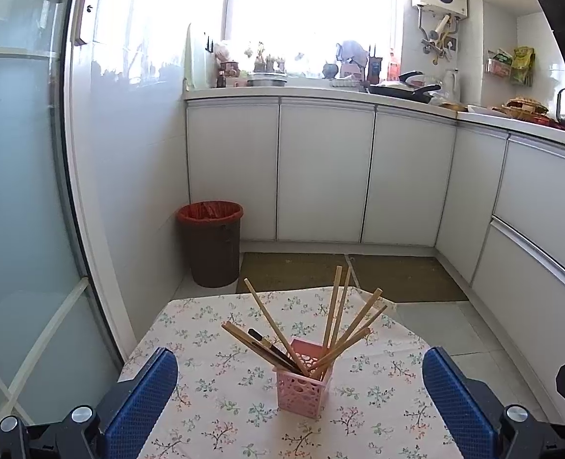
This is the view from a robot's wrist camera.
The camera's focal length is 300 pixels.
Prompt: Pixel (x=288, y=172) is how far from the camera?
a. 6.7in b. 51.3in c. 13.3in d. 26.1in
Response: b. 51.3in

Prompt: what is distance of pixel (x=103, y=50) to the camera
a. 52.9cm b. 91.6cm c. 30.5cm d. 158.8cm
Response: a. 52.9cm

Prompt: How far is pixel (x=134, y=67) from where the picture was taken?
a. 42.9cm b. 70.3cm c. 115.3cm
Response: b. 70.3cm

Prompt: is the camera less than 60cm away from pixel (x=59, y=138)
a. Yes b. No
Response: a. Yes

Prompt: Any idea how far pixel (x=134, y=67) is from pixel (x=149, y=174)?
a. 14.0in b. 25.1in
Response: a. 14.0in

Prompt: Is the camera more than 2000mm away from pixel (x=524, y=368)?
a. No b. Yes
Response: a. No

